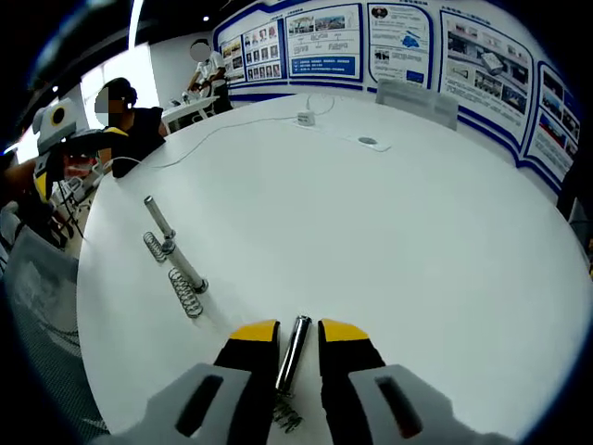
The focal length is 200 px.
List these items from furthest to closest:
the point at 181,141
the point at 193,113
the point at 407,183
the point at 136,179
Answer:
1. the point at 193,113
2. the point at 181,141
3. the point at 136,179
4. the point at 407,183

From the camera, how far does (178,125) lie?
1.884 m

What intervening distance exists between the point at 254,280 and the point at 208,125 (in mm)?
643

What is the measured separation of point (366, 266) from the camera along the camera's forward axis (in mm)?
162

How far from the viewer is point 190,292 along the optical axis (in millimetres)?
143

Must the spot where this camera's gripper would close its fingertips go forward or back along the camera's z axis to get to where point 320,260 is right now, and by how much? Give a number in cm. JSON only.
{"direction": "forward", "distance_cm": 4.4}

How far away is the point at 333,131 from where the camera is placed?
407mm

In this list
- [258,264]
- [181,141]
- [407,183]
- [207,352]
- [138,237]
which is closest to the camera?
[207,352]

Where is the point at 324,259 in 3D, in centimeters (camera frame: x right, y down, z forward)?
(2.2, 2.6, 17.1)

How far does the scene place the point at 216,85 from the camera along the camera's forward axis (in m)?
1.813

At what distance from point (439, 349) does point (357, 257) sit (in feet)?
0.367

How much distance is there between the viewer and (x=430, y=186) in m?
0.247

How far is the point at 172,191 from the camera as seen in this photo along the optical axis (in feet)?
0.888

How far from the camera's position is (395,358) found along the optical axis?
10.5 centimetres

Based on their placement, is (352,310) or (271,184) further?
(271,184)

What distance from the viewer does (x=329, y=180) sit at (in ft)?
0.844

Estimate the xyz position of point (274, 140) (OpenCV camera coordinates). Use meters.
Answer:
(-0.053, -0.185, 0.375)

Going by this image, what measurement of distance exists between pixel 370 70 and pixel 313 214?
222.2 cm

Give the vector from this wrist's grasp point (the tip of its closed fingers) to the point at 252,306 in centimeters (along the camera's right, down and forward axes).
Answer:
(-4.1, -0.2, 1.6)

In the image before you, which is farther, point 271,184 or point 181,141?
point 181,141

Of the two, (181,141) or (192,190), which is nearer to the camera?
(192,190)

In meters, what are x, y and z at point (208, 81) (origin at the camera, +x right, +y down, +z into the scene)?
(-1.133, -1.847, 1.714)

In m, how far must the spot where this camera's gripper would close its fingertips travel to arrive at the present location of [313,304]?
0.018

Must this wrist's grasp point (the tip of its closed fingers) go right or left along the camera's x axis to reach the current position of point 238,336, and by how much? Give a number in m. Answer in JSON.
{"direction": "left", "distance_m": 0.034}

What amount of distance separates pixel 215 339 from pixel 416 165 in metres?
0.379

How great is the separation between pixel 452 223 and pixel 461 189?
11.7cm

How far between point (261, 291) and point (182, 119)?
2.462 meters
